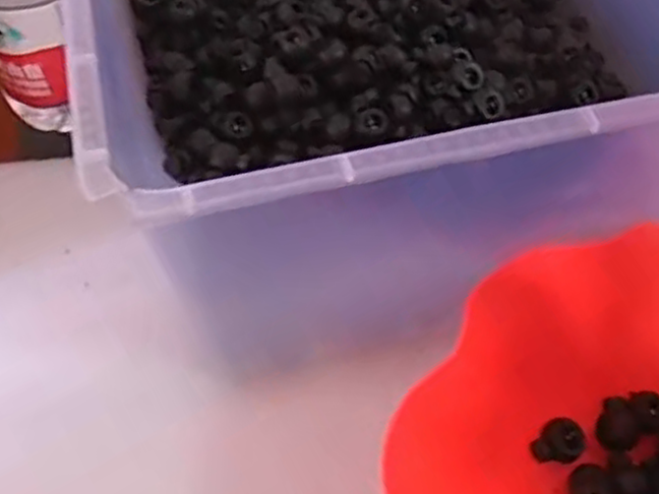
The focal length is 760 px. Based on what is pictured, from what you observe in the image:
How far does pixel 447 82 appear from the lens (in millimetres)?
388

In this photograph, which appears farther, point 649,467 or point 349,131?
point 349,131

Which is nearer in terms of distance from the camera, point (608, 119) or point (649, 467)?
point (608, 119)

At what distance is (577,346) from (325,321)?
10.6cm

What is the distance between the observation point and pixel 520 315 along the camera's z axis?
0.987 feet

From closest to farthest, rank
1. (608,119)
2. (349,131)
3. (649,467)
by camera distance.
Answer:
1. (608,119)
2. (649,467)
3. (349,131)

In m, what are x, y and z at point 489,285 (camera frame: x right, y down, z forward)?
(0.062, 0.015, 0.295)

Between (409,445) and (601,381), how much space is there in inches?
4.30

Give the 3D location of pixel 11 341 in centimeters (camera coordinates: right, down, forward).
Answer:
(-14.2, 4.2, 34.4)

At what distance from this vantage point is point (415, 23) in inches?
15.87

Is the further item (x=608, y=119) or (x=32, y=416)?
(x=32, y=416)

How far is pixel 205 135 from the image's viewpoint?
1.223 feet

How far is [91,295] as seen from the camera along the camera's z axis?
35.7 centimetres

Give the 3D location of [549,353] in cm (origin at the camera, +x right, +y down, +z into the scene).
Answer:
(9.0, 4.3, 31.2)

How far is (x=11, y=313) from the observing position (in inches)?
13.84

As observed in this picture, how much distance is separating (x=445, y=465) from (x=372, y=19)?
22.5 cm

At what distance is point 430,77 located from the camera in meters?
0.394

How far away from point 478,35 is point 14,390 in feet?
0.964

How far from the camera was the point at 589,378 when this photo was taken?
1.064ft

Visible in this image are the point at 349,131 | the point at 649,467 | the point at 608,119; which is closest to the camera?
the point at 608,119

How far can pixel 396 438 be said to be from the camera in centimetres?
26.2

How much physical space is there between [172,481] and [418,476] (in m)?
0.107

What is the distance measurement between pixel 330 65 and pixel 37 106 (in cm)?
15.2
